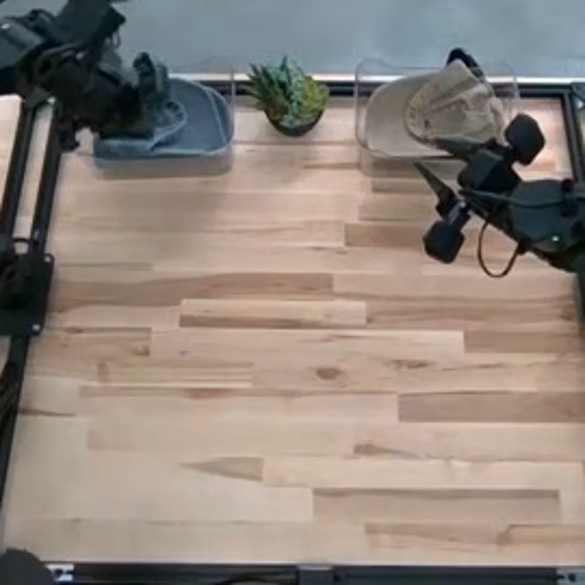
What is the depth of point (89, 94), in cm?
84.9
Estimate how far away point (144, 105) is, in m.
0.876
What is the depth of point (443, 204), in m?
0.785
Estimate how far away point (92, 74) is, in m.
0.855
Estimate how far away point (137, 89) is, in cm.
88.0
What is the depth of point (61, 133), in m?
0.921
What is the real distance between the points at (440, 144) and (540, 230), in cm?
20.9
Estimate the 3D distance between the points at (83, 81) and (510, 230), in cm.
53.2
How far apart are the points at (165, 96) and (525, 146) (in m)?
0.439
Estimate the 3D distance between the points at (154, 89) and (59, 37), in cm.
12.9
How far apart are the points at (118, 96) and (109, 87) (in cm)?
1.7
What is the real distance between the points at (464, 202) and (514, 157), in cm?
11.5
